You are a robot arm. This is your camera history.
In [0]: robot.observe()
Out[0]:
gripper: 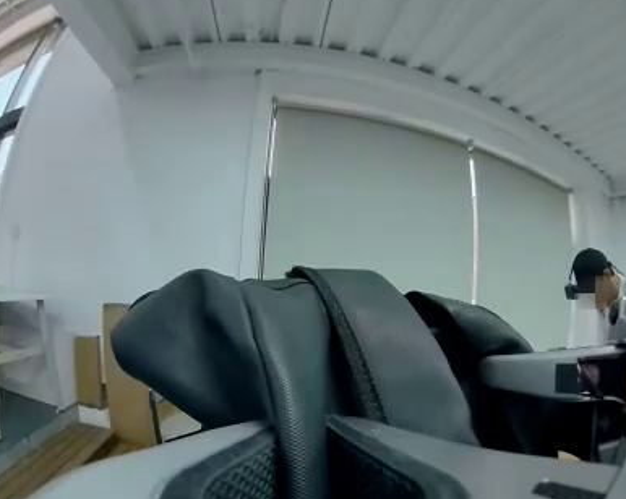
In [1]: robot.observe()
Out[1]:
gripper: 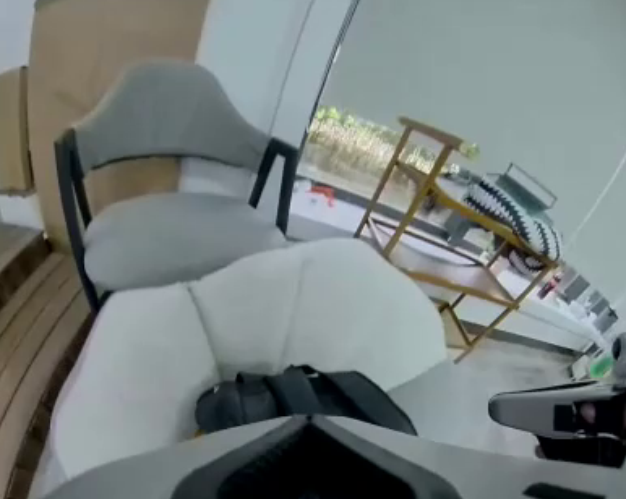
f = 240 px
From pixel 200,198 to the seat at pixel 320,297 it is 0.43 m.
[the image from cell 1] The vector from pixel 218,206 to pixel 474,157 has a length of 0.60 m.
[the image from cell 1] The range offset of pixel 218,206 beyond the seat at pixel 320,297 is 0.09 m.
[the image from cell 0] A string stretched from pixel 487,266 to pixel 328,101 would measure 1.78 m.
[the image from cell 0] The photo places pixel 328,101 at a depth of 1.69 m.
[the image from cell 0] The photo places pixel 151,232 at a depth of 1.33 m.
